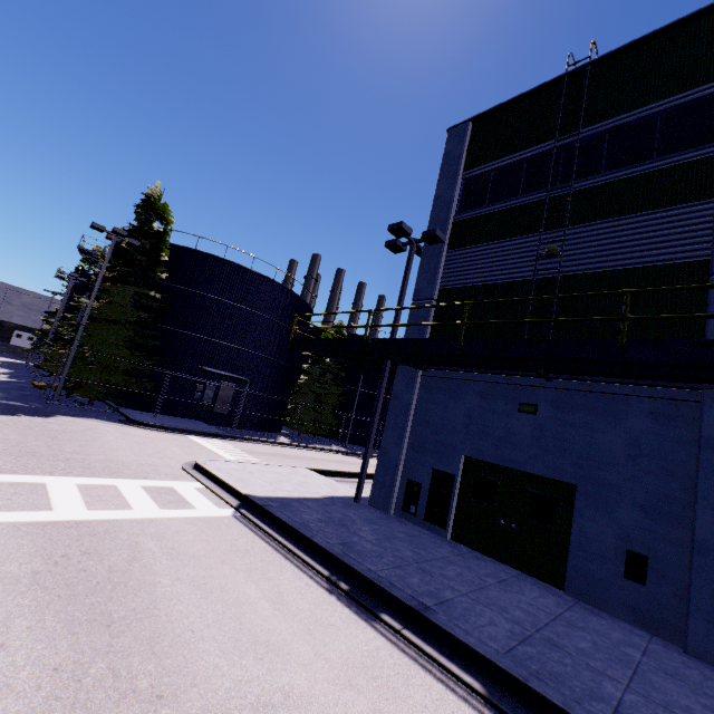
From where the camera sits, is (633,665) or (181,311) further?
(181,311)

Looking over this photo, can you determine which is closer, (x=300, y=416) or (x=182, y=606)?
(x=182, y=606)

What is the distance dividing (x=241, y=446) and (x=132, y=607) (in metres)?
16.0

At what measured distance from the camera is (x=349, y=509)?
1102 cm

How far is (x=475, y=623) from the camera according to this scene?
228 inches

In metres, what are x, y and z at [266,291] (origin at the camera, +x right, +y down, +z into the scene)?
(-7.35, -5.28, 28.86)

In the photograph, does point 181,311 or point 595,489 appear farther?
point 181,311

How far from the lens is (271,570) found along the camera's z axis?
650cm

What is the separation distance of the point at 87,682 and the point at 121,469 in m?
8.35

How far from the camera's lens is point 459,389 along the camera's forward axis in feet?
36.9

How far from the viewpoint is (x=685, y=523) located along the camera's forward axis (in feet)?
23.1

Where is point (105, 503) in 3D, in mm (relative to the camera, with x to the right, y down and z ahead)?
(-5464, 3186, 7754)

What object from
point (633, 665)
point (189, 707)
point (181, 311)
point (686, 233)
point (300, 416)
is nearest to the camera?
point (189, 707)

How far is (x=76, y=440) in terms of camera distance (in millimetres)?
12766

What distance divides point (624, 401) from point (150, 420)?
71.2 ft

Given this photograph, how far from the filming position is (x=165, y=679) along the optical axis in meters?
3.66

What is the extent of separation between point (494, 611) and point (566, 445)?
436cm

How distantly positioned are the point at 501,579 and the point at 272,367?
2464cm

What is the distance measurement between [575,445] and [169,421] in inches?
837

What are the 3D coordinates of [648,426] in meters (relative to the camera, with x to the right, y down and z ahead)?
(6.41, 1.53, 7.85)

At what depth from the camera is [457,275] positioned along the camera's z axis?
12516 mm

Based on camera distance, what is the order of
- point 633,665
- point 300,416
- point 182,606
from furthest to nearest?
point 300,416, point 633,665, point 182,606

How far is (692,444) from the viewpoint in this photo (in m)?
7.30
